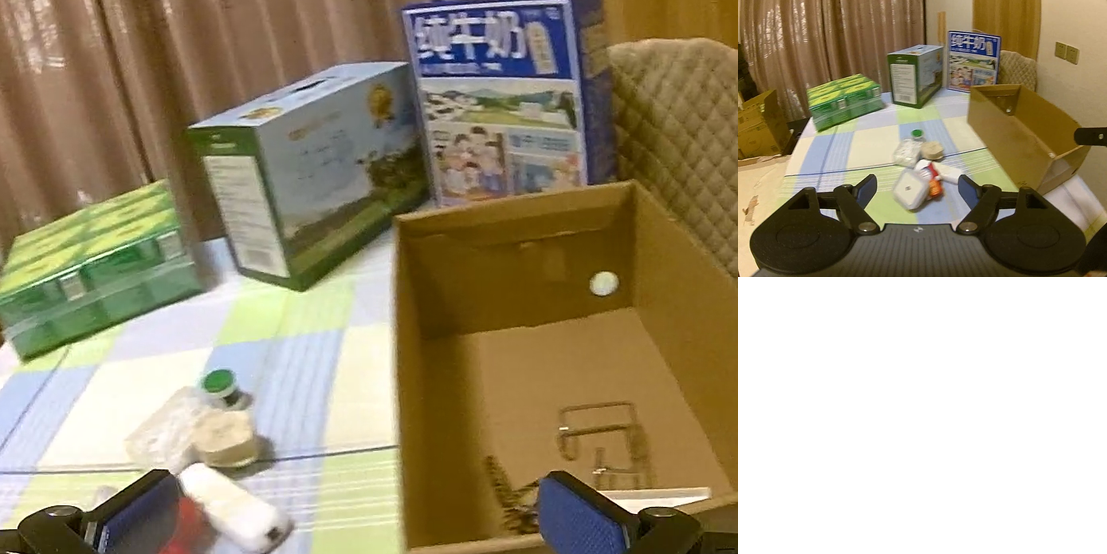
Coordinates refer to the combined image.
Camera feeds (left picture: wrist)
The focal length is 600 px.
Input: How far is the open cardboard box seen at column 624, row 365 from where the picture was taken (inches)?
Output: 18.5 inches.
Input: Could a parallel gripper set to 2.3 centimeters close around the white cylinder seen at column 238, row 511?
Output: No.
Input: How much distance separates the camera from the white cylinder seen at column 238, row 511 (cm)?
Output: 41.3 centimeters.
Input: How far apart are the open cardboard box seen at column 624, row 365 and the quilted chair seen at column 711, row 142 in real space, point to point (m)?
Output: 0.447 meters.
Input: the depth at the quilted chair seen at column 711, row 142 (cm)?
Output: 68.9 centimeters.
